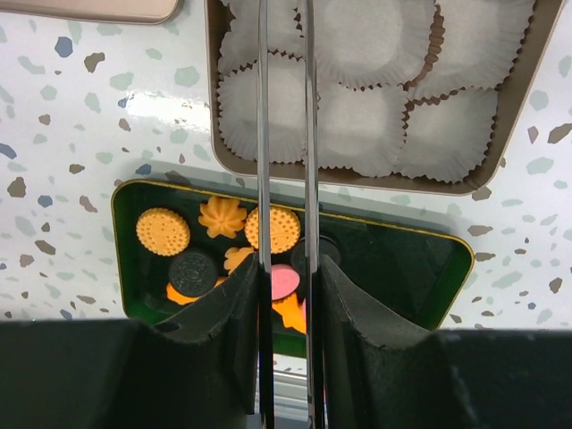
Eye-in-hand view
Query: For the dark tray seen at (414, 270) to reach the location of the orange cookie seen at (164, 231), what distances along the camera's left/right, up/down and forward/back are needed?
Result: 23.1 cm left, then 3.7 cm up, then 1.9 cm back
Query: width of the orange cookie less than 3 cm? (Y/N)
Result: N
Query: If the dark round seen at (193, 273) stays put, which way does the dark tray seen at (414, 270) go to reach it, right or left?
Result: Left
